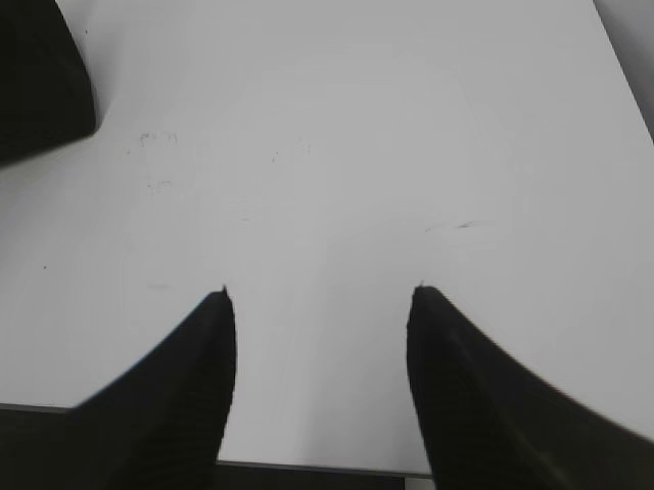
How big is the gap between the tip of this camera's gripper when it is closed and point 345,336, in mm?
232

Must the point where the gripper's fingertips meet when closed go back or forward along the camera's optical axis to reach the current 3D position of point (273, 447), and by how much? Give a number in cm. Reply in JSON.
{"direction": "forward", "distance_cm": 18.5}

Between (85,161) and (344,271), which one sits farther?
(85,161)

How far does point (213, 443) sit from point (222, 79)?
450mm

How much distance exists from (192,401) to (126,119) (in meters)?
0.43

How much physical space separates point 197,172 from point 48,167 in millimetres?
126

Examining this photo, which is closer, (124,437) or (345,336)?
(124,437)

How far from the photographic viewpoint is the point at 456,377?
0.09 metres

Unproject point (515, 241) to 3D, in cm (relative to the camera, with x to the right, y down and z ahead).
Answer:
(14.6, 1.2, 39.3)

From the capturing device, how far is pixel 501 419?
7.0cm

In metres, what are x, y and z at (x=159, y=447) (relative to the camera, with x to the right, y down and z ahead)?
(-0.022, 0.029, 0.067)

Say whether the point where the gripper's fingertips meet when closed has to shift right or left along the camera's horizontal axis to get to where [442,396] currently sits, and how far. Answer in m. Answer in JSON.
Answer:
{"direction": "right", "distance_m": 0.023}

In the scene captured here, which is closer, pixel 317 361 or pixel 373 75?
pixel 317 361

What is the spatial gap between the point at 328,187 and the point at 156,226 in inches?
5.58

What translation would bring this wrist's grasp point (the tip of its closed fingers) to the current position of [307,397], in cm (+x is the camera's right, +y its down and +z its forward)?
(-1.3, 8.5, 20.2)

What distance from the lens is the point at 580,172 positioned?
1.427ft

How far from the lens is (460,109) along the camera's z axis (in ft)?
1.57

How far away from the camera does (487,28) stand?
0.55 m

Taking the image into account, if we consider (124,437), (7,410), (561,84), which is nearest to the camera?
(124,437)

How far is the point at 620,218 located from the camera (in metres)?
0.41

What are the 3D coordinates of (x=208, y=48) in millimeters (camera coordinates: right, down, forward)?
(-126, -186, 527)

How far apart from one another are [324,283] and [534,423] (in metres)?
0.30

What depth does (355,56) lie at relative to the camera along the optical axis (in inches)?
20.55

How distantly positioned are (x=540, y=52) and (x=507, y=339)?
33.2 cm

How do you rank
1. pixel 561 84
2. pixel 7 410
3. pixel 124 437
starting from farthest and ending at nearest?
pixel 561 84
pixel 7 410
pixel 124 437

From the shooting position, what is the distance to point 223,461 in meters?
0.30

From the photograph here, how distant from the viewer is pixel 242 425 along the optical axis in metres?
0.31
